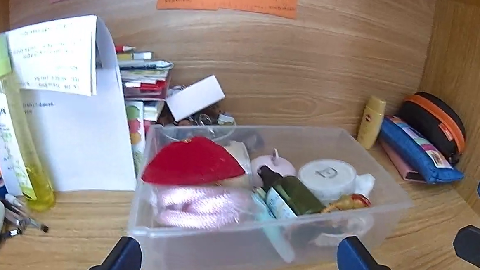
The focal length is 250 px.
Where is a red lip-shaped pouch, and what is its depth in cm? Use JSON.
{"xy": [192, 162], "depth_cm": 19.3}
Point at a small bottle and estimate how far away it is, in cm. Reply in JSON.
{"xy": [288, 197], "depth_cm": 21.6}
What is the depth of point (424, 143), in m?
0.349
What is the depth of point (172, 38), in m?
0.325
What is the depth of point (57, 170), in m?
0.267
